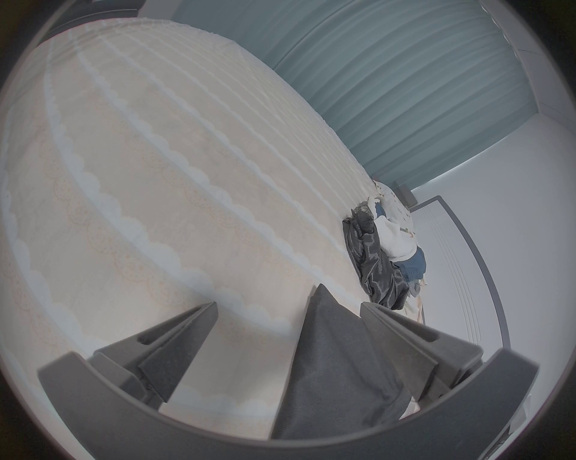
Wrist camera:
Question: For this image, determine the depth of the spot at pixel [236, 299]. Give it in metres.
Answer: 0.113 m

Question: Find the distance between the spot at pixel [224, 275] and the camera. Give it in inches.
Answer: 4.5 in

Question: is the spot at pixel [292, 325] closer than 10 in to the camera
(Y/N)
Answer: Y

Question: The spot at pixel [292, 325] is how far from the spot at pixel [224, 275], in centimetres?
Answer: 8.1 cm

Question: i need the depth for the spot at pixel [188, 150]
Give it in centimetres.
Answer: 13.5 cm

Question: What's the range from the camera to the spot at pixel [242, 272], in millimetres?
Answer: 126 mm

